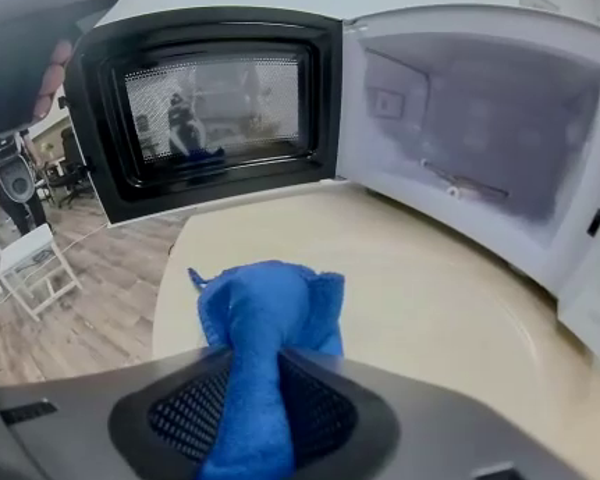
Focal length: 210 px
Prompt: Depth estimate for the spot at pixel (290, 50), please.
Response: 219 millimeters, roughly.

Prompt: Depth estimate for the spot at pixel (408, 199), please.
Response: 275 millimeters, roughly.

Prompt: Depth estimate for the spot at pixel (284, 60), please.
Response: 226 millimeters, roughly.

Prompt: Depth estimate for the spot at pixel (78, 340), please.
Response: 724 millimeters, roughly.

Prompt: Depth estimate for the spot at pixel (428, 224), please.
Response: 271 millimeters, roughly.

Prompt: Depth estimate for the spot at pixel (397, 135), please.
Response: 384 millimeters, roughly.

